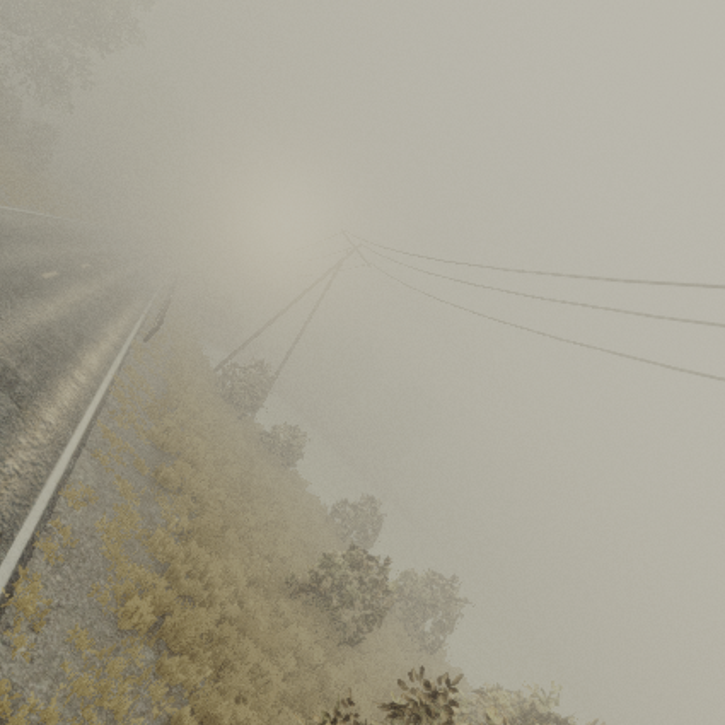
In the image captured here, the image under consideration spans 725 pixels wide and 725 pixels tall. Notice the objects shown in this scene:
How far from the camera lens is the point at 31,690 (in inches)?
237

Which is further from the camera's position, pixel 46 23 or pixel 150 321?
pixel 46 23

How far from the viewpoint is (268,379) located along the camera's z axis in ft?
100

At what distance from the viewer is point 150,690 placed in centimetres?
752

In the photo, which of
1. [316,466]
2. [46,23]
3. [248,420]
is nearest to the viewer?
[248,420]

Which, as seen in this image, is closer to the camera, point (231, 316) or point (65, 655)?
point (65, 655)

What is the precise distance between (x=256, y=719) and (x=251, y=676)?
64.0 inches

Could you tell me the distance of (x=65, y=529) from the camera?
8.49m

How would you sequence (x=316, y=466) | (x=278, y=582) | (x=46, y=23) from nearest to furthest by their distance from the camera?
(x=278, y=582) < (x=46, y=23) < (x=316, y=466)

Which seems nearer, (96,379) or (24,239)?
(96,379)

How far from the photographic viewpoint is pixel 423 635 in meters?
20.7

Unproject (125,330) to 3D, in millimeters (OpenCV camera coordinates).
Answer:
(-10020, -1397, 22625)

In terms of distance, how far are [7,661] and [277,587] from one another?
24.9ft

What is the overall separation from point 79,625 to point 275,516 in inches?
431

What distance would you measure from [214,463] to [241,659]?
8835 mm

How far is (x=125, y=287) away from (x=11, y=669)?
91.9 ft

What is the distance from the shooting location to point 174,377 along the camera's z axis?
23069mm
